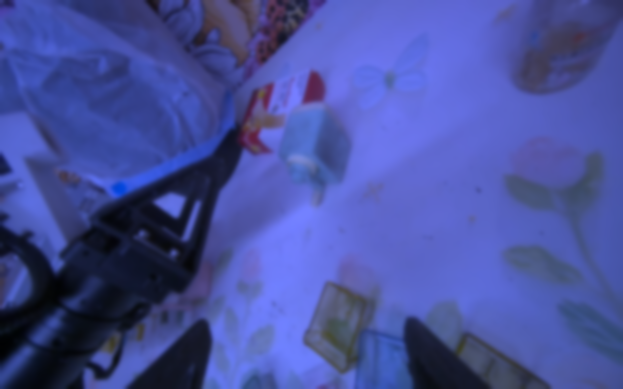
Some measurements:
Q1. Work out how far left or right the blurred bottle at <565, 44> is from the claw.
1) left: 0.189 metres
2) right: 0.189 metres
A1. 2)

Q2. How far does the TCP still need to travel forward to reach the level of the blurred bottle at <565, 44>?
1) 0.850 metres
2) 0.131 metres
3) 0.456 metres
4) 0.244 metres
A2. 2)

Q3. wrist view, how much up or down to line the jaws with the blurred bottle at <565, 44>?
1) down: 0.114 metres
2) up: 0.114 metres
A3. 2)

